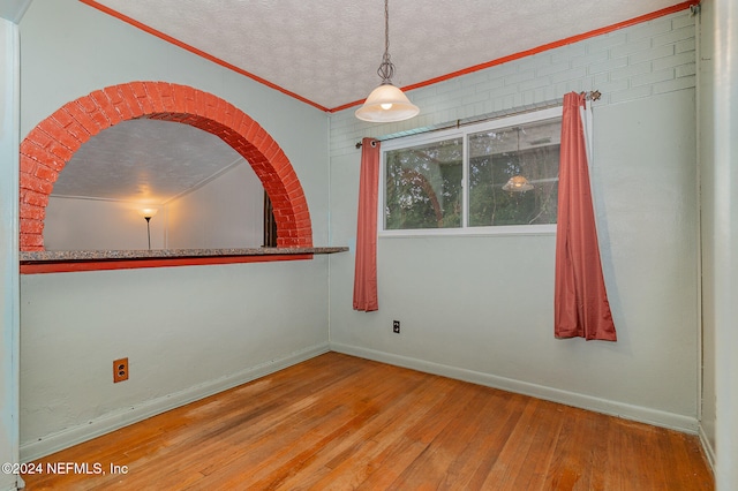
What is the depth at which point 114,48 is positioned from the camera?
2205 millimetres

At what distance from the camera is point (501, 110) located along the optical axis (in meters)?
2.78

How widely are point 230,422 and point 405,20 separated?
272 centimetres

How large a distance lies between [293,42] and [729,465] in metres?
2.94

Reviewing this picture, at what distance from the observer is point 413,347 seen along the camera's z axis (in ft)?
10.7

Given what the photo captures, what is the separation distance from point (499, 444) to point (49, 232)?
263 inches

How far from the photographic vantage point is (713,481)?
171cm

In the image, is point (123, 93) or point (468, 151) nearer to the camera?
point (123, 93)

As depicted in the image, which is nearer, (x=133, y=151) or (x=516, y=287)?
(x=516, y=287)

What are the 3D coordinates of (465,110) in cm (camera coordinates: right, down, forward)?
(78, -109, 296)

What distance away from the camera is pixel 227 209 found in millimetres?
5395

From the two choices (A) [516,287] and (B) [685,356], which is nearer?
(B) [685,356]

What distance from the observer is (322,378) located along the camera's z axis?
3.02 m

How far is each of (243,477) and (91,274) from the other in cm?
143

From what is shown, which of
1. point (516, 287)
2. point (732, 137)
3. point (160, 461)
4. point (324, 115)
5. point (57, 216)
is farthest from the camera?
point (57, 216)

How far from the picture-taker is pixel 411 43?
2.52m

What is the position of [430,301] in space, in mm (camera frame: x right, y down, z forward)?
(530, 481, 3146)

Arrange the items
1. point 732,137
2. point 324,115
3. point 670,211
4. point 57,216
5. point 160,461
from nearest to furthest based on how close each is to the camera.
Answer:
point 732,137 < point 160,461 < point 670,211 < point 324,115 < point 57,216

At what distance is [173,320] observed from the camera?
2500 mm

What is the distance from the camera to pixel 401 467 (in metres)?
1.84

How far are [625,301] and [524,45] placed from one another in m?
1.86

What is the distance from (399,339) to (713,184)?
7.83 ft

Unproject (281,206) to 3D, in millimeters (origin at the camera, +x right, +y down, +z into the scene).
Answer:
(-819, -363, 3443)
